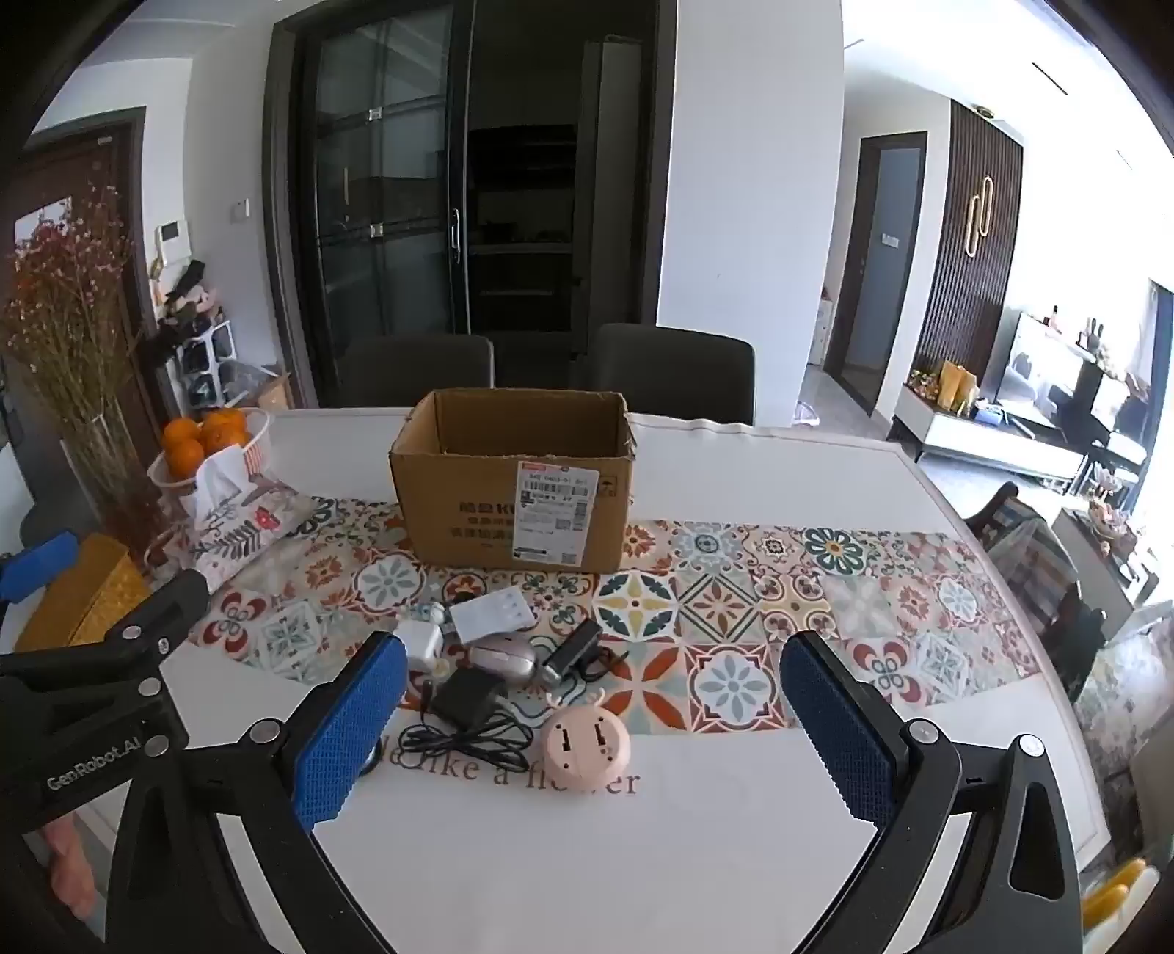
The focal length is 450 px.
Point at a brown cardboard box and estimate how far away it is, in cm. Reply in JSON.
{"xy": [532, 432], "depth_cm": 54.6}
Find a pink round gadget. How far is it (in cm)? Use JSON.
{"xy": [585, 740], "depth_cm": 31.3}
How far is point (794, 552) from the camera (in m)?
0.54
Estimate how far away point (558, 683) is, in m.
0.38
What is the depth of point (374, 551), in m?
0.51
